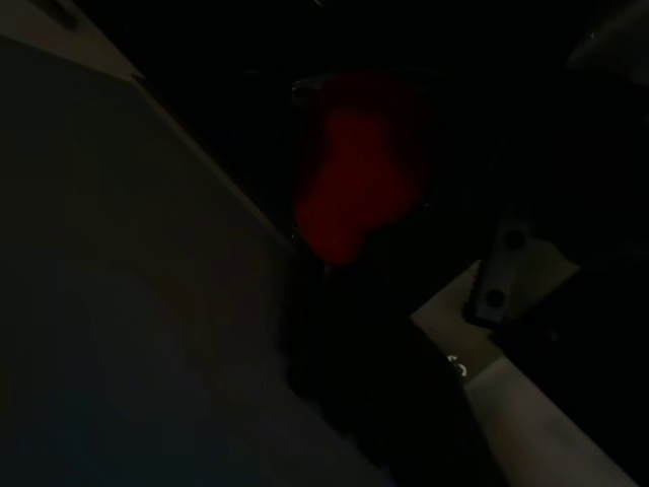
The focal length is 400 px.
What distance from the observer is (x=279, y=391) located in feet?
1.231

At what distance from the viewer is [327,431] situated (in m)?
0.387

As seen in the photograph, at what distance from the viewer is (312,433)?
36.6 centimetres
